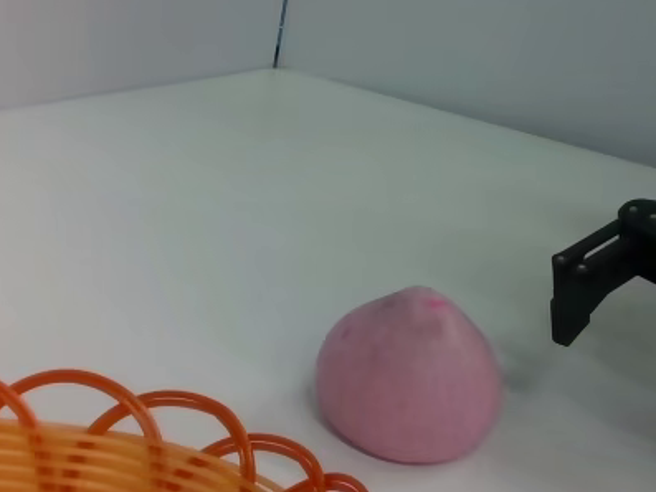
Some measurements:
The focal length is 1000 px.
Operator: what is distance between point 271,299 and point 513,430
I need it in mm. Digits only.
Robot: 122
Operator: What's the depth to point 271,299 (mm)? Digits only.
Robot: 431
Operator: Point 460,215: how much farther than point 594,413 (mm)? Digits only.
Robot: 201
